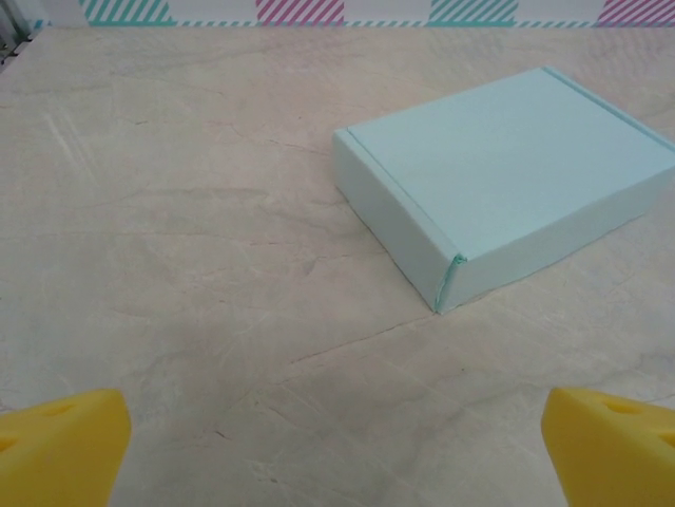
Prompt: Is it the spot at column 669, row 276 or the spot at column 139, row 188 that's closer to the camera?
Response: the spot at column 669, row 276

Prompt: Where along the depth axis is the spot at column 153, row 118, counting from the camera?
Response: ~296 mm

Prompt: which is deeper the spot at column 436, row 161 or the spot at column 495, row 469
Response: the spot at column 436, row 161

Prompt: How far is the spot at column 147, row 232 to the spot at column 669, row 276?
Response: ~279 mm

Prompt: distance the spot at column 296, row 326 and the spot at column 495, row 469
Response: ~99 mm

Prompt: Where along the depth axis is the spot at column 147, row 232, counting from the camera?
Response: ~229 mm

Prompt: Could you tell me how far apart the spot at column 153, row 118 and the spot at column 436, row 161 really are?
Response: ~209 mm

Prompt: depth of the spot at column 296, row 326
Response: ~194 mm

